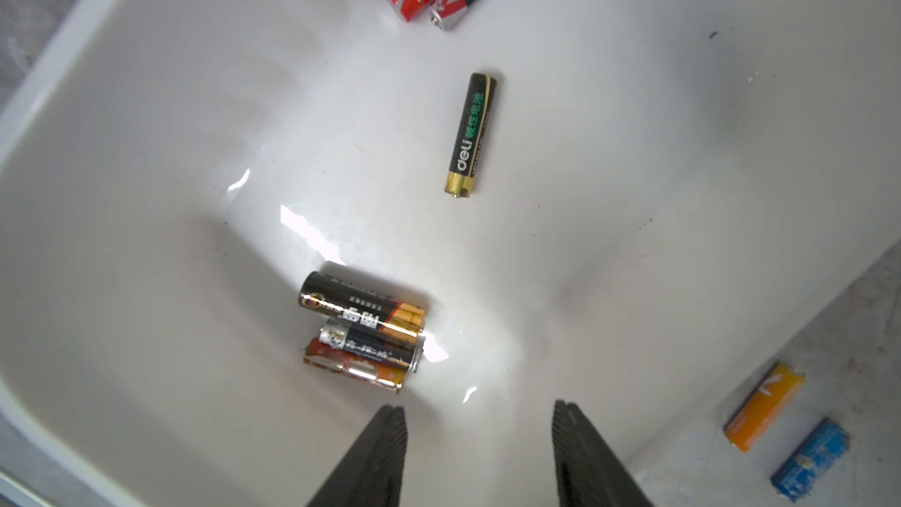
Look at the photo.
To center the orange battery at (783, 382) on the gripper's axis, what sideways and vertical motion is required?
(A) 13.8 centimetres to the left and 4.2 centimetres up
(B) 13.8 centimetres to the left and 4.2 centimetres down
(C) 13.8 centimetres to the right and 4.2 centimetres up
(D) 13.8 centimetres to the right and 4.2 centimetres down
D
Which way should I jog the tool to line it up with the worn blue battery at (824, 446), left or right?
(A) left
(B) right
B
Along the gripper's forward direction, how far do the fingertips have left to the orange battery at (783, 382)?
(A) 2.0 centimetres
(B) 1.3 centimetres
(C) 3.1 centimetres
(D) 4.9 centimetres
D
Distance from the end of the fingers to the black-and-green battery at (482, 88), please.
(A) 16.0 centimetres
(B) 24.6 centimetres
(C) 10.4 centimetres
C
